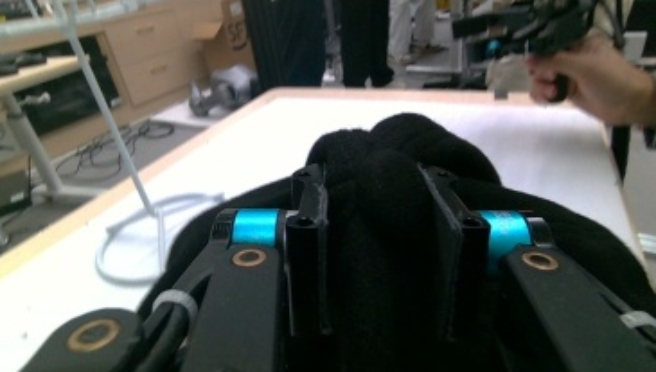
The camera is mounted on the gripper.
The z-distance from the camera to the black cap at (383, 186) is 0.1 meters.
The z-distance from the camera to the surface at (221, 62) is 3.1 meters.
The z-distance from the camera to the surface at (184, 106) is 3.0 meters.
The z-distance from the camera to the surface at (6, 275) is 0.4 meters.
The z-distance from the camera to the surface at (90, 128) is 2.6 meters.
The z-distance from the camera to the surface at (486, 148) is 0.5 meters.
